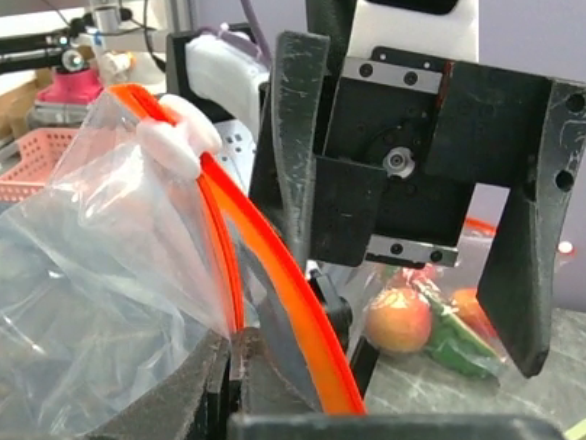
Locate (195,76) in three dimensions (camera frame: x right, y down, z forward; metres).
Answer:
(-0.097, -0.140, 0.567)

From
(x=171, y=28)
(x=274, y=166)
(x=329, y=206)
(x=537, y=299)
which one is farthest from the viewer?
(x=171, y=28)

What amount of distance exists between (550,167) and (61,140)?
976 mm

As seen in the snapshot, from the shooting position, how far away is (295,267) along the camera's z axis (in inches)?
5.89

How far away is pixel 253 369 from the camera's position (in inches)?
4.29

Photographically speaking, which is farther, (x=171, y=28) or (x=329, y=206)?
(x=171, y=28)

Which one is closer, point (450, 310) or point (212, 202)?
point (212, 202)

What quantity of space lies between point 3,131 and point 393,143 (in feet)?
11.290

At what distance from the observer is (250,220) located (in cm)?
14.9

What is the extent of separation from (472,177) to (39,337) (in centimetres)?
19.7

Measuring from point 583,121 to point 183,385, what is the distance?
0.215 meters

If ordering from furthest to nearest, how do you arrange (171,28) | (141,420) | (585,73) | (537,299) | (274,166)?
(171,28) → (585,73) → (274,166) → (537,299) → (141,420)

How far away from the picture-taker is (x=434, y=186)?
0.921ft

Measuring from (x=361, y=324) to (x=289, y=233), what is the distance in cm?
49.2

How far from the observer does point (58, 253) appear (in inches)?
6.51

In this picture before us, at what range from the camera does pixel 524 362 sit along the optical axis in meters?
0.212

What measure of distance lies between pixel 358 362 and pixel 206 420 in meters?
0.606

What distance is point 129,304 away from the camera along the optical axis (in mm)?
159

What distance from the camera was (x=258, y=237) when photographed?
147 mm

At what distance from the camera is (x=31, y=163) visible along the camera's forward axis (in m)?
1.011

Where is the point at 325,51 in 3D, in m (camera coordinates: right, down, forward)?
(0.013, -0.068, 0.240)

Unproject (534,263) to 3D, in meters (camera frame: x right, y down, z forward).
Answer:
(0.093, 0.017, 0.225)

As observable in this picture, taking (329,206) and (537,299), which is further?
(329,206)
